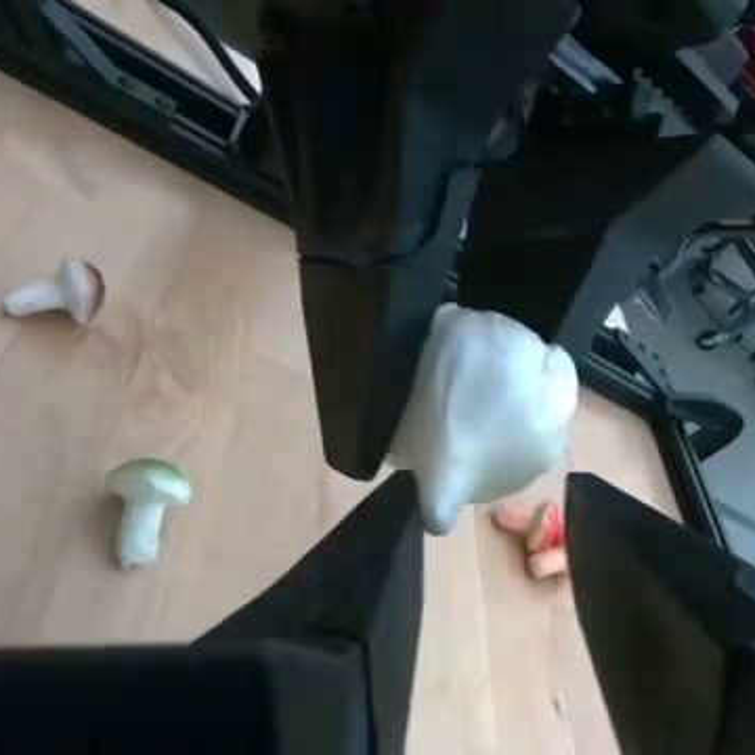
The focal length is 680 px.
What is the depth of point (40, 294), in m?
0.271
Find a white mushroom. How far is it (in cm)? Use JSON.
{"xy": [145, 481], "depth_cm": 23.7}
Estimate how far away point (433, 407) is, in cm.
10.3
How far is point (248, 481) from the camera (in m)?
0.293
